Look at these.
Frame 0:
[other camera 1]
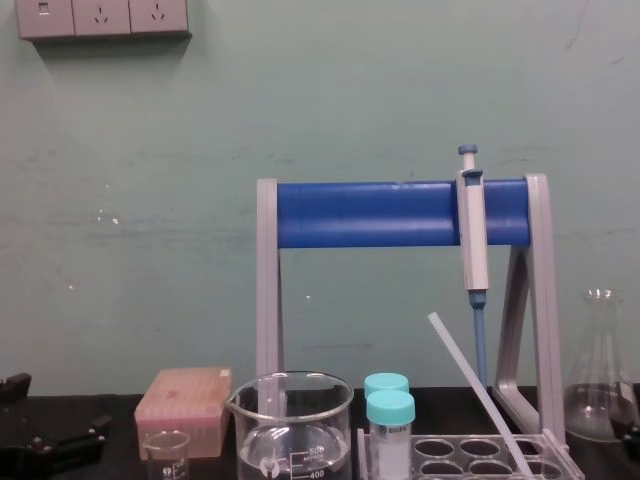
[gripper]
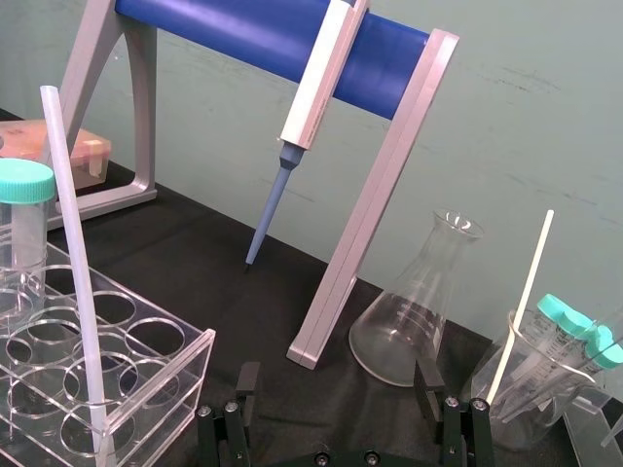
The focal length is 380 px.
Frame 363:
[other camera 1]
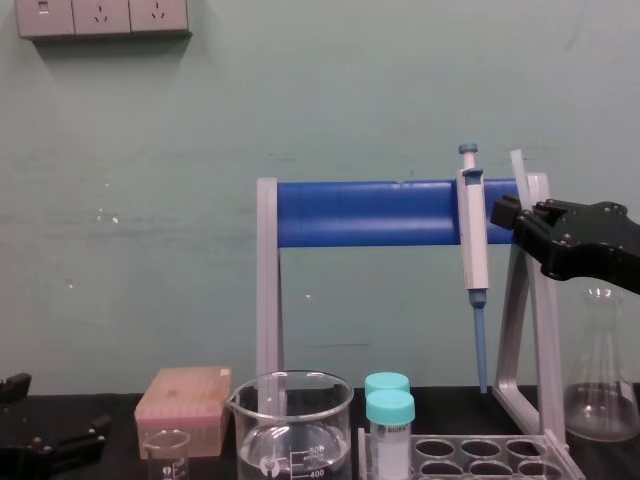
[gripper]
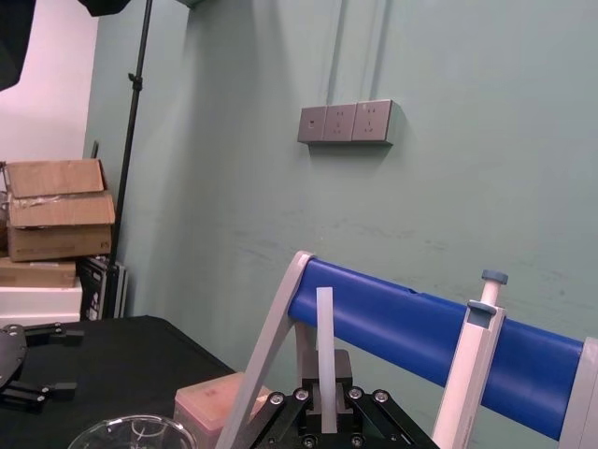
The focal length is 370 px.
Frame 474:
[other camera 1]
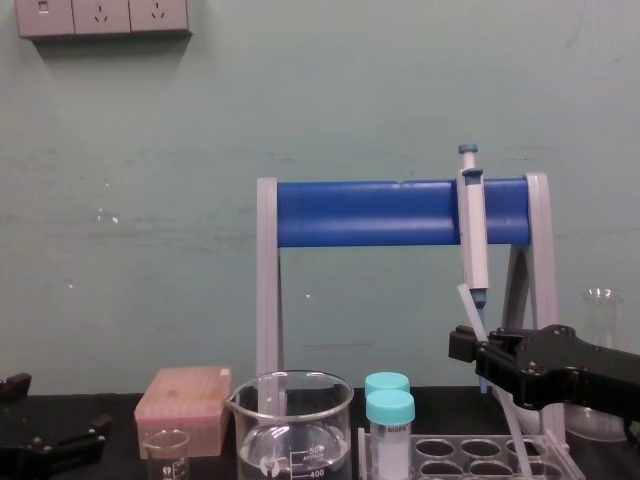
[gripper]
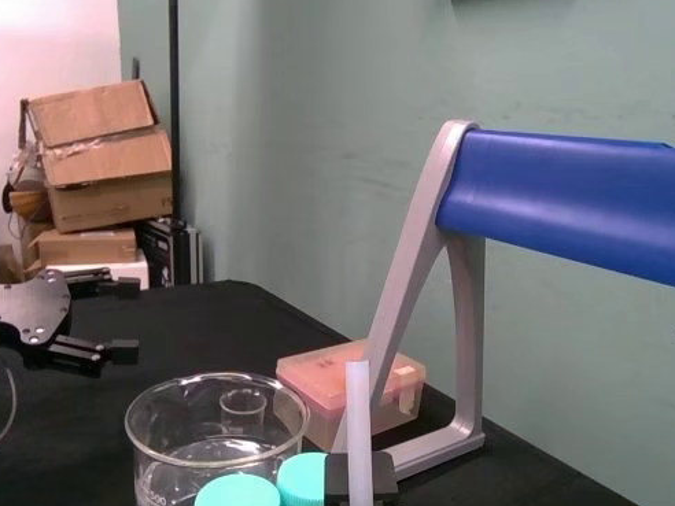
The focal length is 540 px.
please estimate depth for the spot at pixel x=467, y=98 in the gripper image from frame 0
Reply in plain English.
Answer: About 62.5 centimeters.
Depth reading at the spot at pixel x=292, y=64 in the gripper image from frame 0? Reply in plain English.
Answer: Estimated at 30.3 centimeters.
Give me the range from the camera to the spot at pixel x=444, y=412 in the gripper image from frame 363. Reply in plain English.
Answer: Around 26.2 centimeters.
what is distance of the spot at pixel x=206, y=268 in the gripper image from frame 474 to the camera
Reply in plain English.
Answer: Estimated at 190.8 centimeters.
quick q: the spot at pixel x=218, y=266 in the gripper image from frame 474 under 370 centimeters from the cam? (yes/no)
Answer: yes
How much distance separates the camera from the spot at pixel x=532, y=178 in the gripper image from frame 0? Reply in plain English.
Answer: Estimated at 63.4 centimeters.
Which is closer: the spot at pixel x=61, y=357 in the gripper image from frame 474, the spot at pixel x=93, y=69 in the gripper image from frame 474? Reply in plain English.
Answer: The spot at pixel x=61, y=357 in the gripper image from frame 474.
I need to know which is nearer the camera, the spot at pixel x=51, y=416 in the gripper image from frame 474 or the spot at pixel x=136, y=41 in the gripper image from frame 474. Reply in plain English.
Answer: The spot at pixel x=51, y=416 in the gripper image from frame 474 is closer to the camera.
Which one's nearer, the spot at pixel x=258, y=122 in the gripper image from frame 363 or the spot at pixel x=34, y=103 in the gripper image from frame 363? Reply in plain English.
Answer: The spot at pixel x=258, y=122 in the gripper image from frame 363 is in front.
